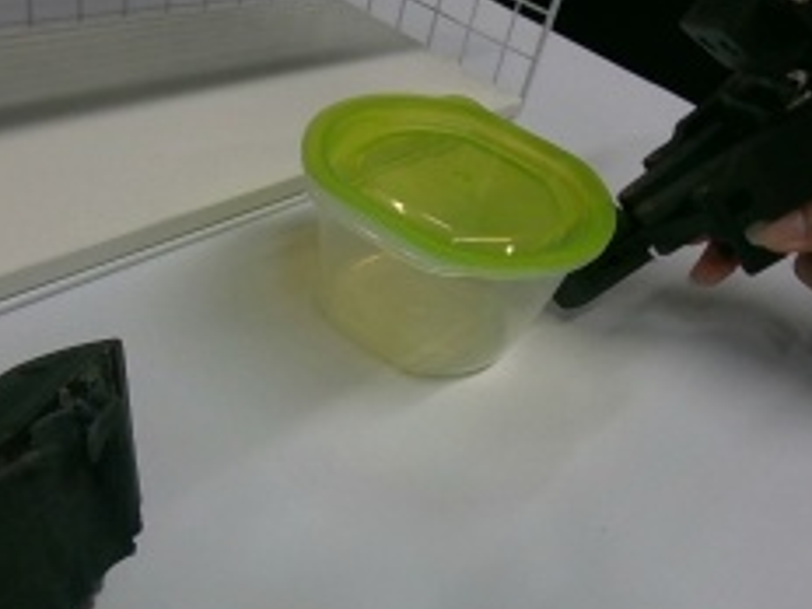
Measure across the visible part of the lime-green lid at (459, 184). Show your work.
Real size ≈ 10.1 cm
Edges: (321, 116), (597, 253)
Size in the image = √((597 − 321)² + (253 − 116)²) = 308 px
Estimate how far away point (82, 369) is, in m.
0.078
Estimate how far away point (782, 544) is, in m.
0.248
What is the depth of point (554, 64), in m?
0.546
